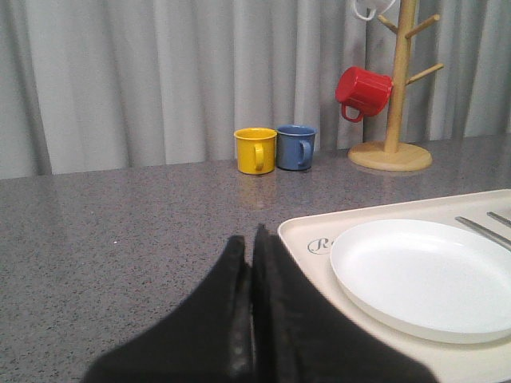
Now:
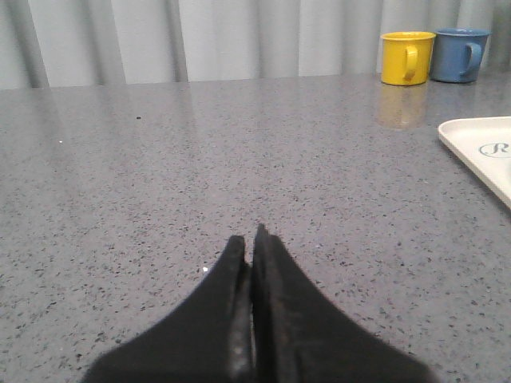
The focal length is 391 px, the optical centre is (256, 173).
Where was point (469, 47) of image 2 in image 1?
[301, 144]
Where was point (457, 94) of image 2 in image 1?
[296, 184]
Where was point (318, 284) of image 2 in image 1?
out of view
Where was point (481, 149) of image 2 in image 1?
[309, 246]
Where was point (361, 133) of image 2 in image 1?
[219, 235]
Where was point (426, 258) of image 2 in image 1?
hidden
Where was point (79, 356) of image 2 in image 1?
out of view
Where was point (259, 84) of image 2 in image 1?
[128, 176]
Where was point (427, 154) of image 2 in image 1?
hidden
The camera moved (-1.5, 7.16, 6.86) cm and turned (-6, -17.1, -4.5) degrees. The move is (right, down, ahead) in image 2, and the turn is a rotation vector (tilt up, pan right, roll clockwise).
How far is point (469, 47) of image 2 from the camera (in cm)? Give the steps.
In image 1: (301, 144)
Lens distortion: small
With the camera's turn undone = (301, 144) rotated by (6, 17.1, 4.5) degrees = (433, 107)
Shift in y = 107 - 47 = 60 px
Pixels from centre = 107 - 173 = -66 px
Depth = (focal length * move down - pixels from centre * move ahead) / shift = (391 * 7.16 - (-66) * 6.86) / 60 = (2799.56 - (-452.76)) / 60 = 3252.32 / 60 = 54.2 cm
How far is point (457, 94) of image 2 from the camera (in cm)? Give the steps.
In image 1: (296, 184)
Lens distortion: small
With the camera's turn undone = (296, 184) rotated by (6, 17.1, 4.5) degrees = (422, 150)
Shift in y = 150 - 94 = 56 px
Pixels from centre = 150 - 173 = -23 px
Depth = (focal length * move down - pixels from centre * move ahead) / shift = (391 * 7.16 - (-23) * 6.86) / 56 = (2799.56 - (-157.78)) / 56 = 2957.34 / 56 = 52.8 cm
